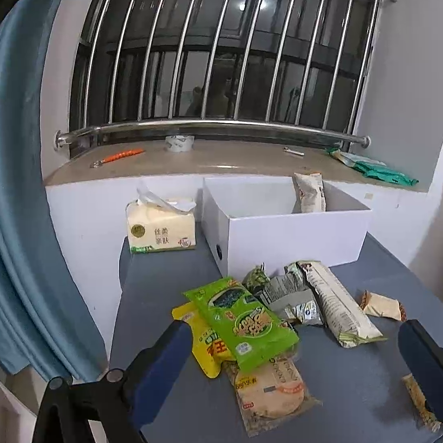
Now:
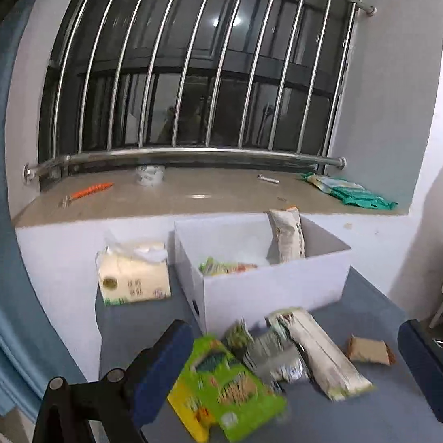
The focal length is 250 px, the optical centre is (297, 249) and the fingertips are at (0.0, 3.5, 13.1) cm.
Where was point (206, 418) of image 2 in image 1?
[219, 352]
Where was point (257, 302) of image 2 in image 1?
[277, 249]
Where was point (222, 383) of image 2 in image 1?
[238, 316]
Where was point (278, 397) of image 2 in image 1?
[291, 331]
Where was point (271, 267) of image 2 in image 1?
[294, 215]
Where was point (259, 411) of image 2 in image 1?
[272, 342]
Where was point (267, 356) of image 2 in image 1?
[284, 294]
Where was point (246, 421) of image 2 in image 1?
[259, 351]
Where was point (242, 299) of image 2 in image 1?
[264, 244]
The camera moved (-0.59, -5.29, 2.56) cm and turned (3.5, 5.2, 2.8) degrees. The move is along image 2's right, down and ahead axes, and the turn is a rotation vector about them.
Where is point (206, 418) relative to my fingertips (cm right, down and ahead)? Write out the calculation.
Same point in image 1: (219, 352)
Lens distortion: too large to triangulate
Estimated depth ≈ 22.0 cm
Right of the camera ≈ -10.3 cm
Down from the camera ≈ 19.1 cm
Offset = (right, down, depth) - fingertips = (-10.3, 19.1, 22.0) - (0.0, 3.5, 13.1) = (-10.3, 15.6, 8.9) cm
Is that point where the fingertips would close? no
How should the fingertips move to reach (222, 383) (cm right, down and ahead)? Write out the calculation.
Same point in image 1: (238, 316)
Lens distortion: too large to triangulate
Estimated depth ≈ 24.5 cm
Right of the camera ≈ -8.5 cm
Down from the camera ≈ 15.2 cm
Offset = (right, down, depth) - fingertips = (-8.5, 15.2, 24.5) - (0.0, 3.5, 13.1) = (-8.5, 11.7, 11.4) cm
Is that point where the fingertips would close? no
